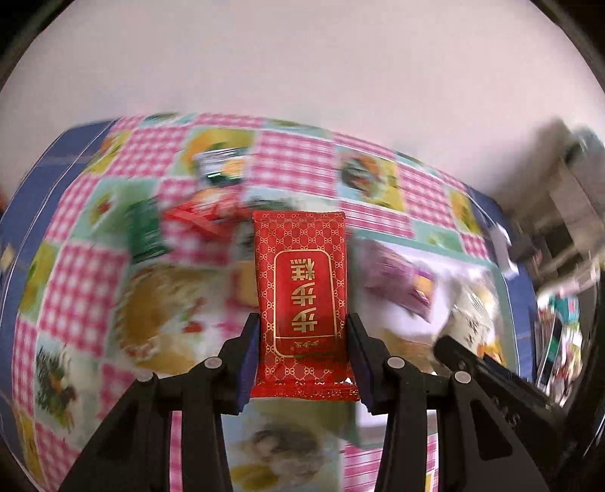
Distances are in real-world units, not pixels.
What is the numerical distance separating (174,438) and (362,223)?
32.7cm

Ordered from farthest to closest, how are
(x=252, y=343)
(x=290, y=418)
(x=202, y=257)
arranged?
1. (x=202, y=257)
2. (x=290, y=418)
3. (x=252, y=343)

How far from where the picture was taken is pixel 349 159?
35.0 cm

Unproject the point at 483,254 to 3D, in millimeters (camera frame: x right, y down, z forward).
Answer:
(351, -10, 348)

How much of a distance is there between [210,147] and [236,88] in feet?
0.42

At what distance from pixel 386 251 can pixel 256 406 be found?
0.663ft

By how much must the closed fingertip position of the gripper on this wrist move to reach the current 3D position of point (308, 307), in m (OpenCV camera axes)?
(0.004, -0.011, -0.016)

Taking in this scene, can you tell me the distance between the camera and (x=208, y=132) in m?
0.32

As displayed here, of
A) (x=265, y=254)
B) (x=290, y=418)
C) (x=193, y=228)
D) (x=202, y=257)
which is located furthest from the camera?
(x=202, y=257)

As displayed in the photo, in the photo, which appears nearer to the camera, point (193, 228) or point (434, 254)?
point (193, 228)

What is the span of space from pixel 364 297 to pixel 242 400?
197mm

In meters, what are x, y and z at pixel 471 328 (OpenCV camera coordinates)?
(0.137, 0.056, 0.145)

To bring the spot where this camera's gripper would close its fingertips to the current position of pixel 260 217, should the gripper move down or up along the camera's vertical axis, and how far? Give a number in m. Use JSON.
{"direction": "up", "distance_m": 0.059}

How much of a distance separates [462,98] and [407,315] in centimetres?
41.2

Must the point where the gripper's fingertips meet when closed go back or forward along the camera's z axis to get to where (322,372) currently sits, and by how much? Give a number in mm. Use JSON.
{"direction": "back", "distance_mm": 25}

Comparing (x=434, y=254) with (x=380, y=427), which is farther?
(x=434, y=254)

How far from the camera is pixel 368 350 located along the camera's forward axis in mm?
88

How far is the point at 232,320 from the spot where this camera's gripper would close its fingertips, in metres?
0.10

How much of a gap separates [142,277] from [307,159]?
0.904 feet

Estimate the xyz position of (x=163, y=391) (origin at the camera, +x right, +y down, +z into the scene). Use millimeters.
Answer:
(-50, 48, 63)

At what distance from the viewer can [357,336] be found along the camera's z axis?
9.9cm

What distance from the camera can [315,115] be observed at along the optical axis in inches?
14.03

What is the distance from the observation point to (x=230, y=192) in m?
0.28

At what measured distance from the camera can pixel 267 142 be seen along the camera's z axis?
327 mm

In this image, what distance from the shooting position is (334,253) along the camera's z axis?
0.414 feet

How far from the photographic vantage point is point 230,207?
0.21 meters

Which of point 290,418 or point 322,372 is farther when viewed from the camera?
point 290,418
